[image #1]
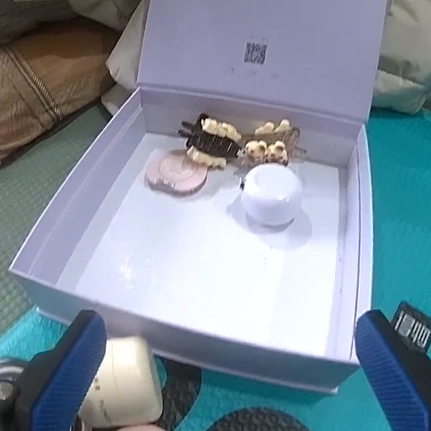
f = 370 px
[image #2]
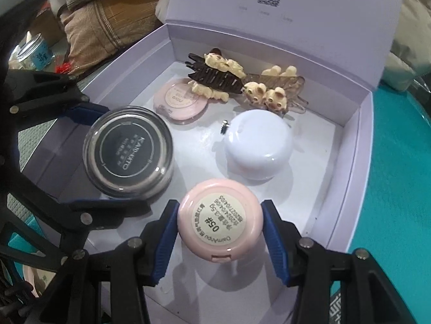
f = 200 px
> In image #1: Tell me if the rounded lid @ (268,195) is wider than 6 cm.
No
